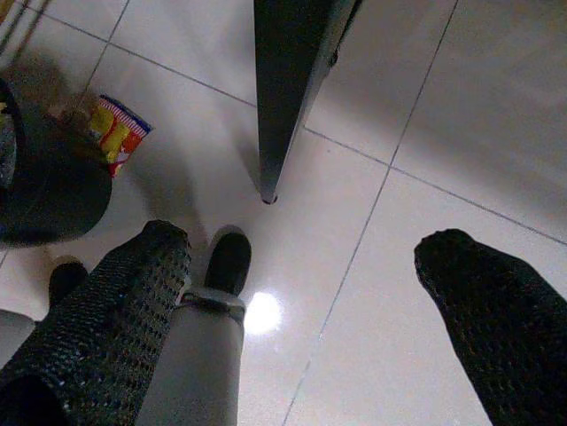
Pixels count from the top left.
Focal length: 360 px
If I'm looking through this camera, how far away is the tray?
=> I don't see any tray in this image.
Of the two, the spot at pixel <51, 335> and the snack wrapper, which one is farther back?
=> The snack wrapper is the farther one.
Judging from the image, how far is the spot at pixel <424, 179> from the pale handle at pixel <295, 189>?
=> I don't see a pale handle.
